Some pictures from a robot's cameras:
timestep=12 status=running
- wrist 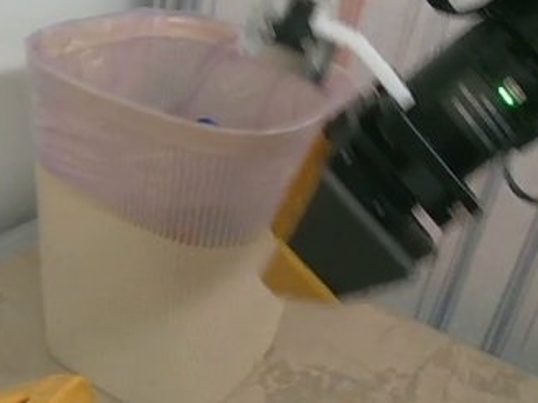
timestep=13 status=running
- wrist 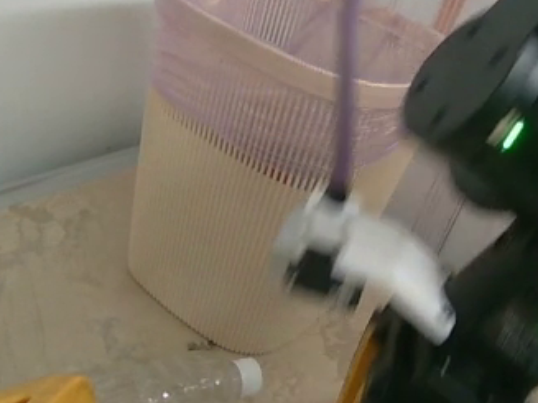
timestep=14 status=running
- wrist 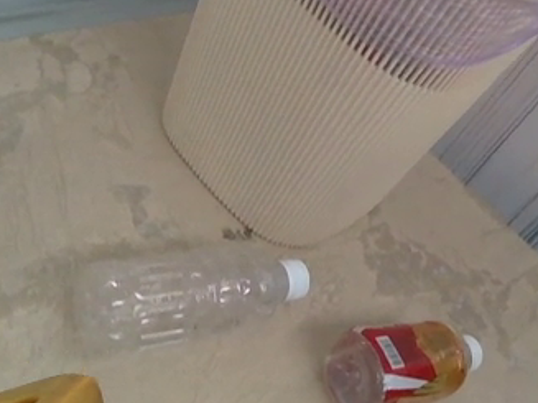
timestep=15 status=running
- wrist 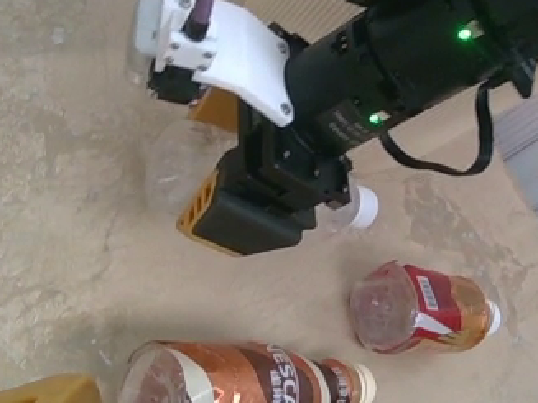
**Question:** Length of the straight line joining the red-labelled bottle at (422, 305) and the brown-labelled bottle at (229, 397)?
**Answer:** About 171 mm.

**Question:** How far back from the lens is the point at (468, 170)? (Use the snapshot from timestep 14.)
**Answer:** About 815 mm.

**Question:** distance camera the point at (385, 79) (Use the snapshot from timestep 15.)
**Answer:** About 280 mm.

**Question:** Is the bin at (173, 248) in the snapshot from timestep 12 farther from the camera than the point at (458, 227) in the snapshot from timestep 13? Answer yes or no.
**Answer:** No.

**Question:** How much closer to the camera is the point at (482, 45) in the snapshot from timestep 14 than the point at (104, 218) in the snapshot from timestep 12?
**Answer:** 118 mm.

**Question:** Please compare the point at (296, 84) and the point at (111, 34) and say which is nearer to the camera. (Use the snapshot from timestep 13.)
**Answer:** The point at (296, 84).

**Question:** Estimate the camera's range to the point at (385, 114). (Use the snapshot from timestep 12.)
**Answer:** About 254 mm.

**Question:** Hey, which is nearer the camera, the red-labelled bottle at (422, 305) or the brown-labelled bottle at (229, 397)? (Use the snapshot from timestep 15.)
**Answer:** The brown-labelled bottle.

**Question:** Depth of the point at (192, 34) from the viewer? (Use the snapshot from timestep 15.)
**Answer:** About 267 mm.

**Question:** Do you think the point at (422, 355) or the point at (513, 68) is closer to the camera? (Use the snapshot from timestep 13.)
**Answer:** The point at (513, 68).

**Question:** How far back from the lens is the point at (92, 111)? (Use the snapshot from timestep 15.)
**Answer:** About 419 mm.

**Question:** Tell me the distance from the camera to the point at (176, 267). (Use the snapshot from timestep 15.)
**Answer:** About 404 mm.

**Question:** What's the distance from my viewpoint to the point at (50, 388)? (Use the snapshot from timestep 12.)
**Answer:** About 89 mm.

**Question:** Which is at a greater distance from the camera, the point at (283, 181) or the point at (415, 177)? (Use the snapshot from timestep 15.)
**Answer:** The point at (415, 177).

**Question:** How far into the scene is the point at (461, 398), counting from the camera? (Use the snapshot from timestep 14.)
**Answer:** About 526 mm.

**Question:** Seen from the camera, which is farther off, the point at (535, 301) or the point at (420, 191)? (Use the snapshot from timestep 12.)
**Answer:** The point at (535, 301).

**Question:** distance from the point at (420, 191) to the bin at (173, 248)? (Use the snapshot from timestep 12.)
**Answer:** About 271 mm.

